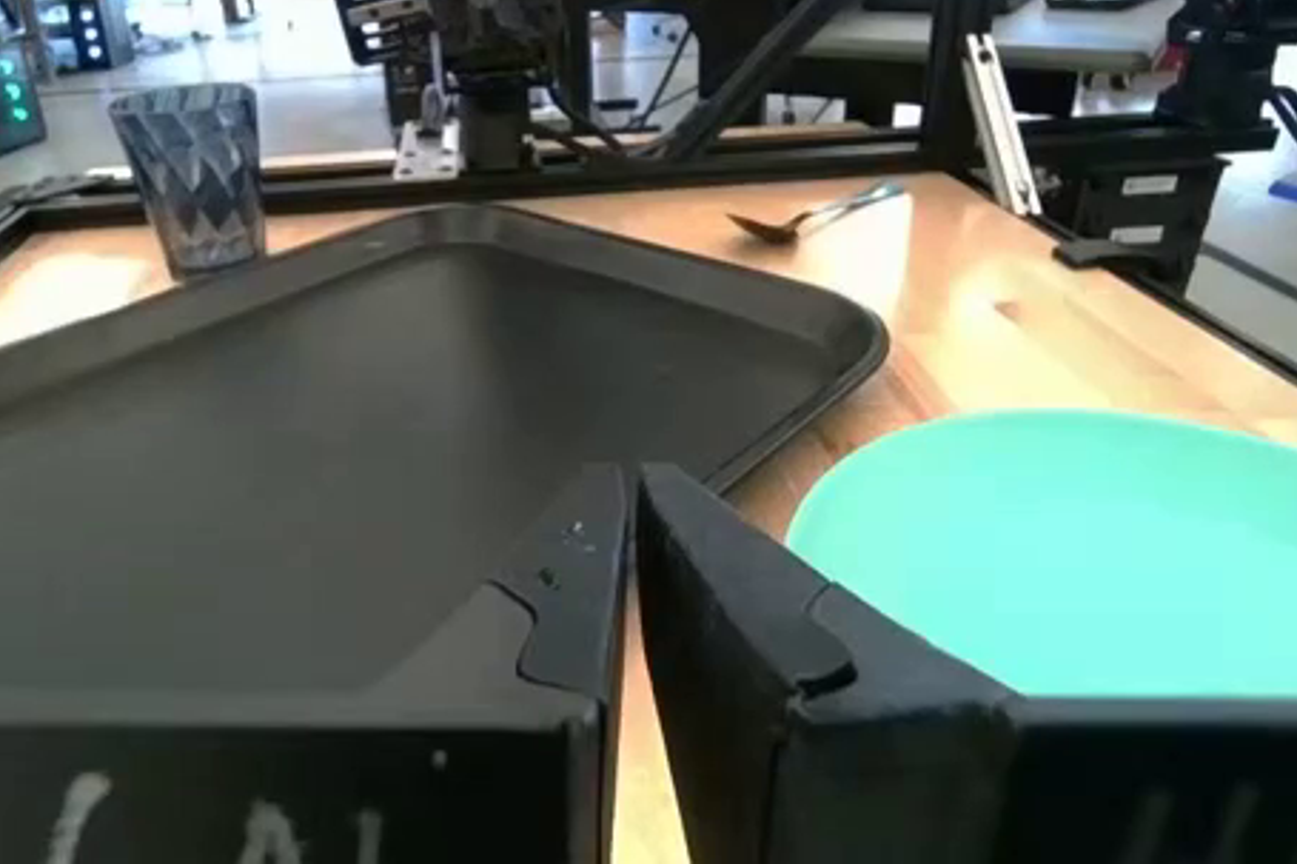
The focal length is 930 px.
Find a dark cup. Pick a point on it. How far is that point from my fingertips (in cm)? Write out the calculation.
Where the fingertips would meet: at (631, 520), depth: about 11.0 cm
Dark cup: at (186, 126), depth: about 55.5 cm
Forward = object depth - fingertip depth = 55.5 - 11.0 = 44.5 cm
Right of the fingertips: about -22.7 cm
Down from the fingertips: about -15.9 cm
Straight-line distance = sqrt(forward^2 + right^2 + down^2) = sqrt(44.5^2 + (-22.7)^2 + (-15.9)^2) = 52.4 cm
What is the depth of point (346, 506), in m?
0.379
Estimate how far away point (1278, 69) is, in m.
0.754
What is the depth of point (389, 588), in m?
0.332
